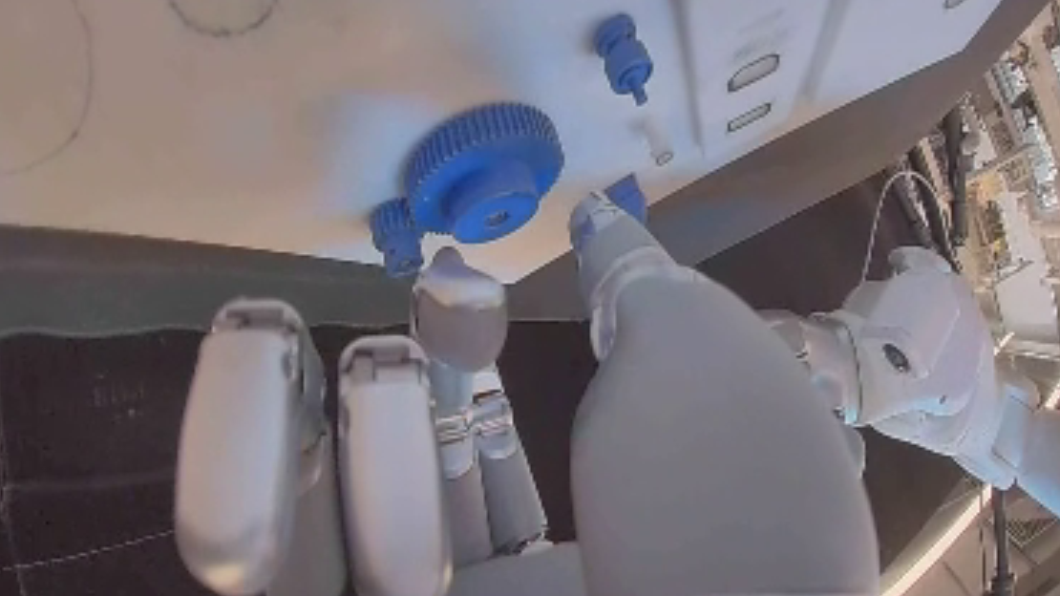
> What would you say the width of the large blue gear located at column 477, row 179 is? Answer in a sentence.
The width across the large blue gear located at column 477, row 179 works out to 2.2 inches.
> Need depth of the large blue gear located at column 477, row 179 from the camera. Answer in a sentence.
In camera coordinates, the large blue gear located at column 477, row 179 has a depth of 4.9 inches.
